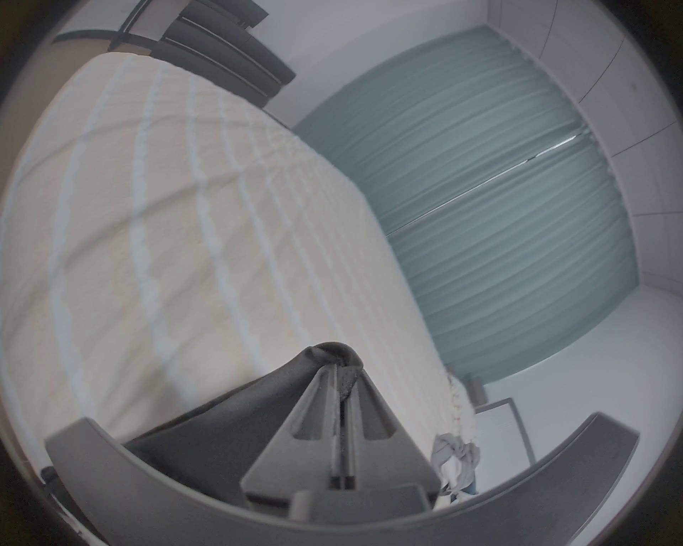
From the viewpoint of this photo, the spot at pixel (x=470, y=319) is 136 cm away.
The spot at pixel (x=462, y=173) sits 123 cm from the camera.
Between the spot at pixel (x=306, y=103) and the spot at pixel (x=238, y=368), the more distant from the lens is the spot at pixel (x=306, y=103).
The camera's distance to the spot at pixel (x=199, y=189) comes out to 18 cm.
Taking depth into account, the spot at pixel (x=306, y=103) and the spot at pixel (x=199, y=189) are 231 cm apart.
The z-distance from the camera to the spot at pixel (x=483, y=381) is 137 cm.
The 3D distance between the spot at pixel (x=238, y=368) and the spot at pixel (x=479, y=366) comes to 202 cm.
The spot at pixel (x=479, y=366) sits 137 cm from the camera.
